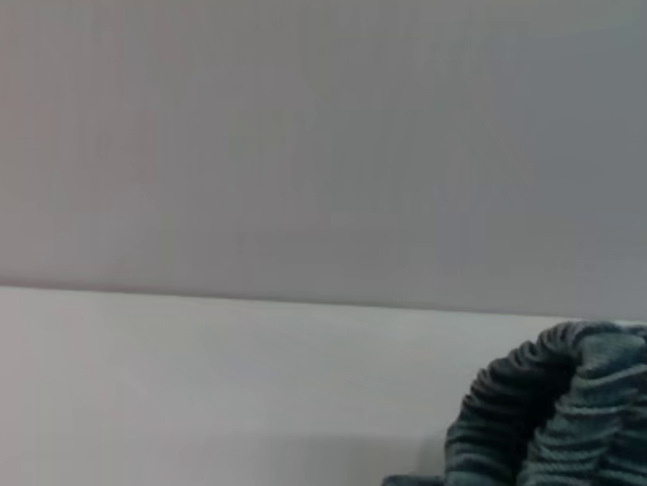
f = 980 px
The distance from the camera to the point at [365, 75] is 298 millimetres.
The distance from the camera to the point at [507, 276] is 350 millimetres.
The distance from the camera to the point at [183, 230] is 334 millimetres.
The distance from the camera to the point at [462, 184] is 325 millimetres.
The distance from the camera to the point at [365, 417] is 305 millimetres.
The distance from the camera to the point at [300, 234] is 336 millimetres.
